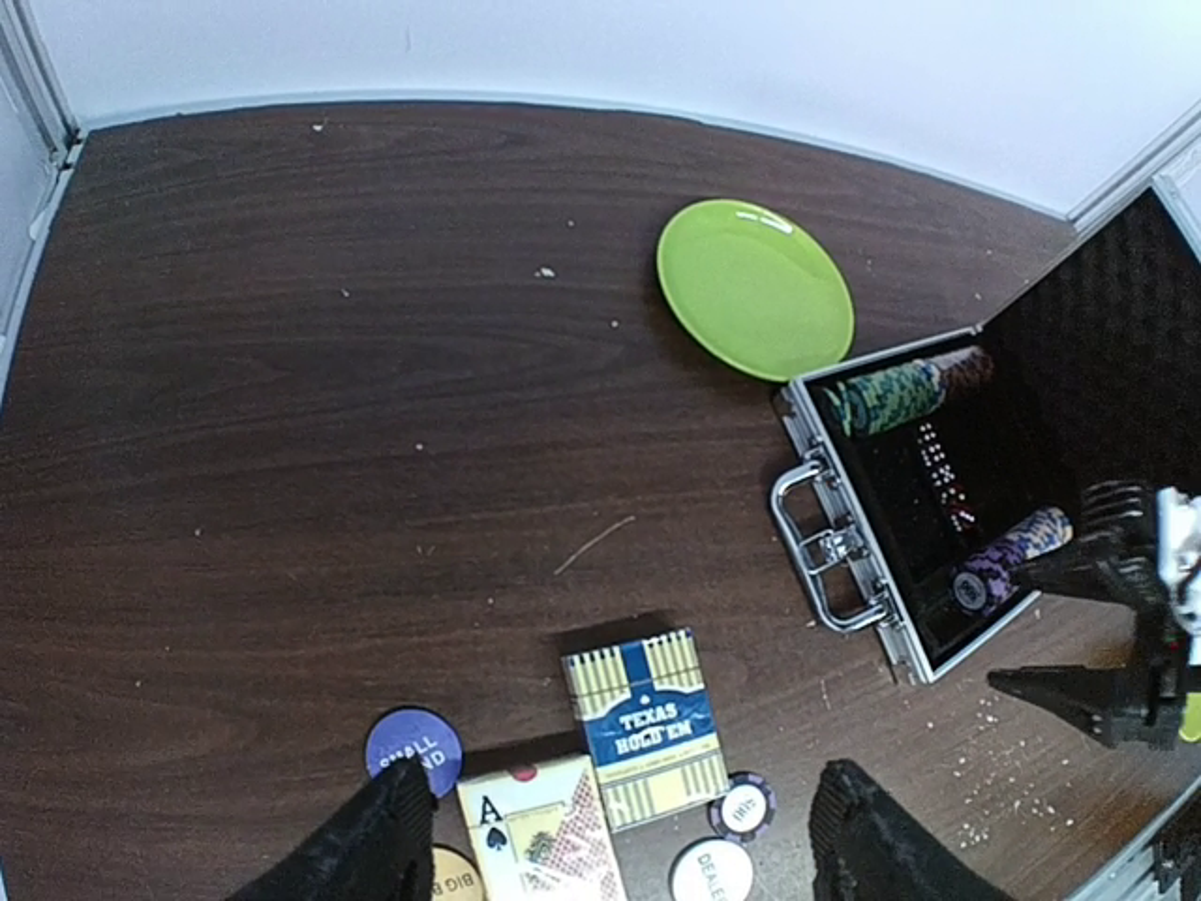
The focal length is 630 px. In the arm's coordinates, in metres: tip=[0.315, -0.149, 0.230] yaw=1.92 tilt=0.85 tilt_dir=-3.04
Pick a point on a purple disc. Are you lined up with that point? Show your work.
Purple disc: at (410, 731)
Where the gripper would land, going straight down: (501, 741)
Error right in the picture ≈ -0.045 m
Error up in the picture ≈ 0.002 m
Picture right, in the arm's axes = (cos(yaw), sin(yaw)) = (cos(1.92), sin(1.92)) = (-0.342, 0.940)
Picture up, in the arm's axes = (-sin(yaw), cos(yaw)) = (-0.940, -0.342)
Move = error right × picture right + error up × picture up = -0.045 × (-0.342, 0.940) + 0.002 × (-0.940, -0.342) = (0.014, -0.043) m
Goal = tip + move = (0.315, -0.149) + (0.014, -0.043) = (0.329, -0.192) m
Length of the move = √(0.014² + (-0.043)²) = 0.045 m
Lined up (within 0.02 m)? 0.045 ≥ 0.02, so no
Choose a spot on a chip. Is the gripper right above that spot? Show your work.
Chip: at (740, 815)
Where the gripper would land, going straight down: (501, 741)
Error right in the picture ≈ 0.129 m
Error up in the picture ≈ -0.043 m
Picture right, in the arm's axes = (cos(yaw), sin(yaw)) = (cos(1.92), sin(1.92)) = (-0.342, 0.940)
Picture up, in the arm's axes = (-sin(yaw), cos(yaw)) = (-0.940, -0.342)
Move = error right × picture right + error up × picture up = 0.129 × (-0.342, 0.940) + (-0.043) × (-0.940, -0.342) = (-0.004, 0.136) m
Goal = tip + move = (0.315, -0.149) + (-0.004, 0.136) = (0.311, -0.013) m
Length of the move = √((-0.004)² + 0.136²) = 0.136 m
Lined up (within 0.02 m)? 0.136 ≥ 0.02, so no
